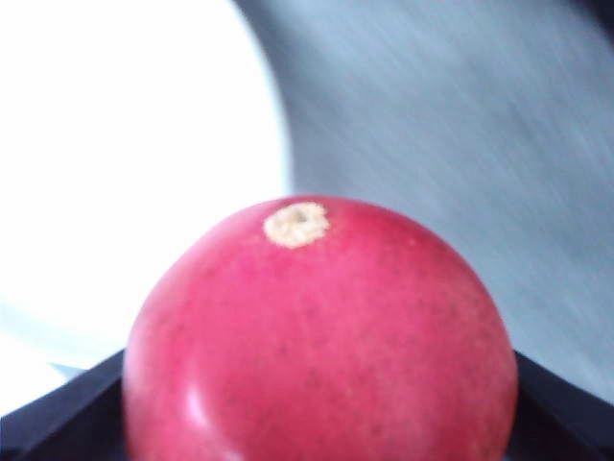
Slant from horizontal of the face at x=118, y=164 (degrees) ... 1 deg
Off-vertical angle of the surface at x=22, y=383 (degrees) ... 88 deg
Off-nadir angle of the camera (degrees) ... 17 deg
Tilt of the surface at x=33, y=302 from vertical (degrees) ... 61 deg
